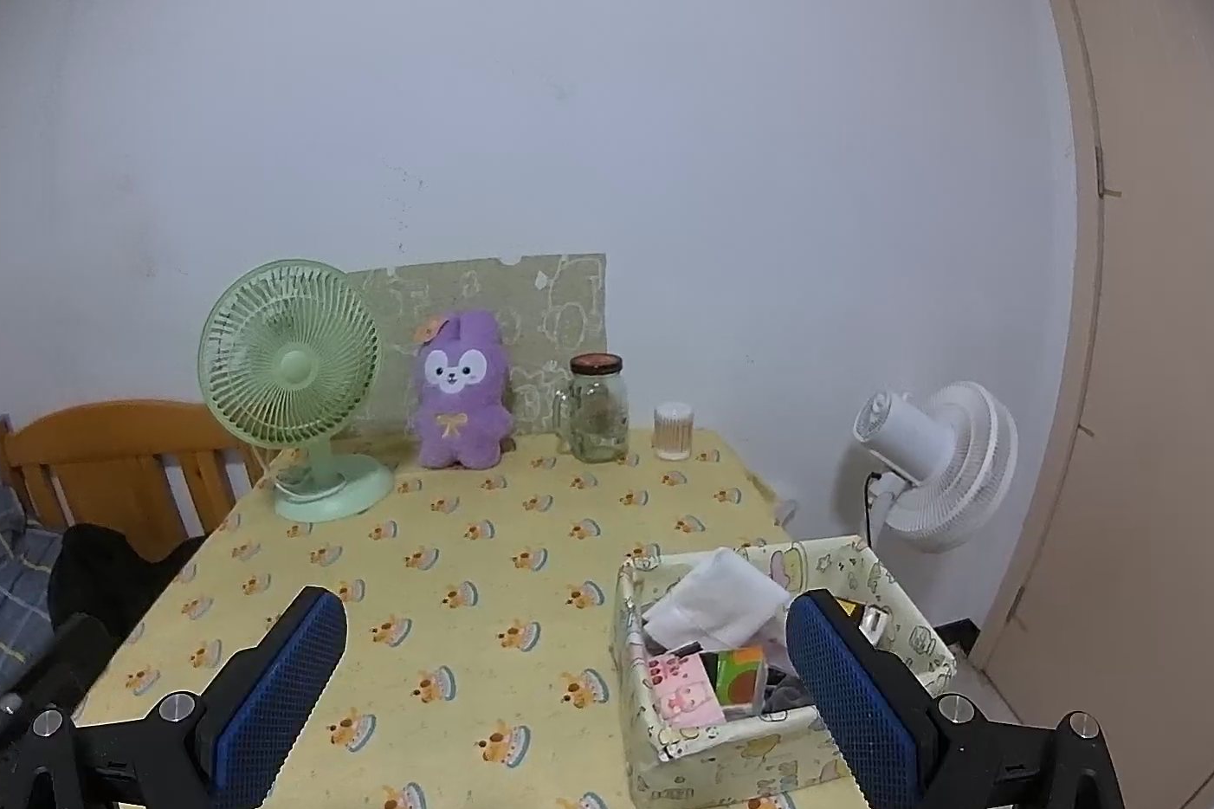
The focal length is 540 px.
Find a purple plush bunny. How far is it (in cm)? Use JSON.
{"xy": [461, 402], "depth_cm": 72.5}
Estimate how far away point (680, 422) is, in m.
0.732
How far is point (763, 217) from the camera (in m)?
0.736
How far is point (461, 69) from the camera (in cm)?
63.3
